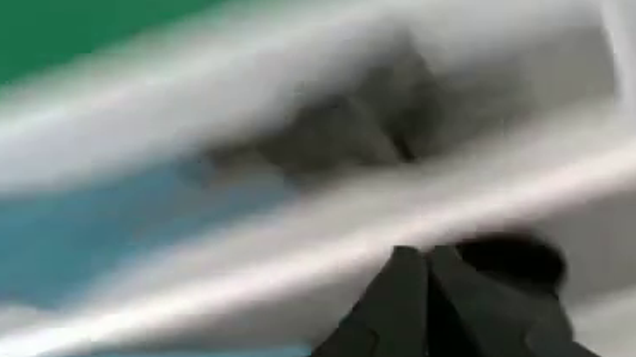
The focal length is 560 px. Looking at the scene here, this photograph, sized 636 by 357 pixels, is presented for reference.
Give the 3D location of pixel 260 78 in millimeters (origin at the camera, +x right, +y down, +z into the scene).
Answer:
(-17, -31, 172)

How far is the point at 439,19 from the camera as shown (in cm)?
16.4

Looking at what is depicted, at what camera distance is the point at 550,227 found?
6.39 inches

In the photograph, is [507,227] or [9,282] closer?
[507,227]

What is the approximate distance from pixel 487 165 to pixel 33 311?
152mm

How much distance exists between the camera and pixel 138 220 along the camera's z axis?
18.2 cm

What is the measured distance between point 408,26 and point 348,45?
1.9 centimetres

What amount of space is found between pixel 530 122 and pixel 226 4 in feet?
0.335

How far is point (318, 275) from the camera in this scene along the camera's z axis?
174mm

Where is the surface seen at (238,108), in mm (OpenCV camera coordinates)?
(-24, -21, 174)

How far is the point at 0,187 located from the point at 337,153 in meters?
0.106

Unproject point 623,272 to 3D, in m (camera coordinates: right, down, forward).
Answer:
(0.094, 0.029, 0.162)

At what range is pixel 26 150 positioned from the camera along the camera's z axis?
0.179 meters

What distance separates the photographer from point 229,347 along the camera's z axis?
0.182 meters

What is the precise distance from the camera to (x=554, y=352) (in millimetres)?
63

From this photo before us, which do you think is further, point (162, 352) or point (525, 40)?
point (162, 352)

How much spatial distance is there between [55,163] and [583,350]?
0.536 feet

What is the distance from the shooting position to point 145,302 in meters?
0.181

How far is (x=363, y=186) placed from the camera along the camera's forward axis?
172mm

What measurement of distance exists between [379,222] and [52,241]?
10.4cm
